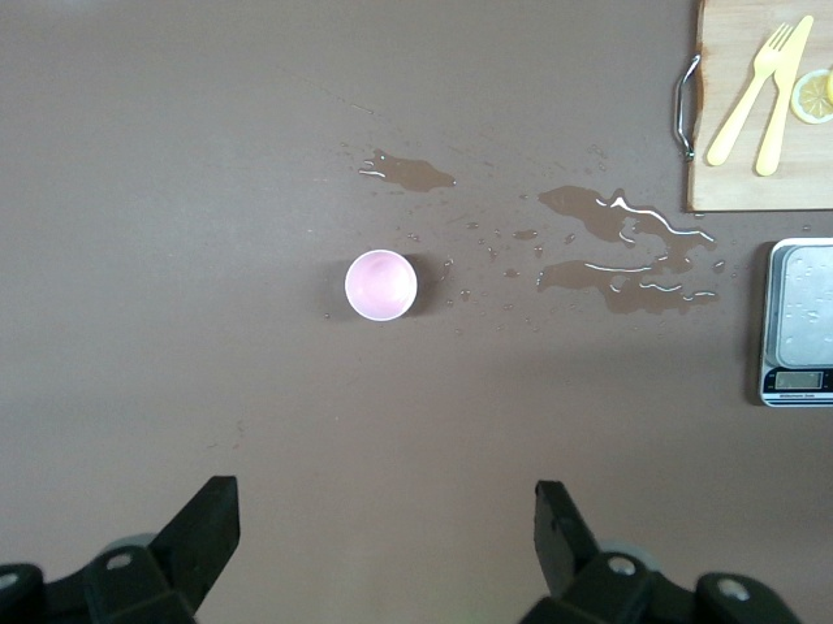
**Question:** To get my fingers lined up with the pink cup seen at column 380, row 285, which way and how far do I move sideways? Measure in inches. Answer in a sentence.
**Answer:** Measured left/right from the fingertips, the pink cup seen at column 380, row 285 sits 1.4 inches to the left.

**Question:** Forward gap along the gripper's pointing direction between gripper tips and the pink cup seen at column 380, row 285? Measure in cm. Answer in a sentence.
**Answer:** Depth-wise, along the approach, the pink cup seen at column 380, row 285 lies in front of the fingers by 42.6 centimetres.

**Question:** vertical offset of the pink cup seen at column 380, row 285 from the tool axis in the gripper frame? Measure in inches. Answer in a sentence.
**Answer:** The gripper's vertical error to the pink cup seen at column 380, row 285, expressed in its own frame, is 2.5 inches up.

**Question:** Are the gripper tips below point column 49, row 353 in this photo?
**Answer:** Yes.

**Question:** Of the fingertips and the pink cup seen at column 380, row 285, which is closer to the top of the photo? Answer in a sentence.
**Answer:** The pink cup seen at column 380, row 285 is closer to the top edge than the fingertips.

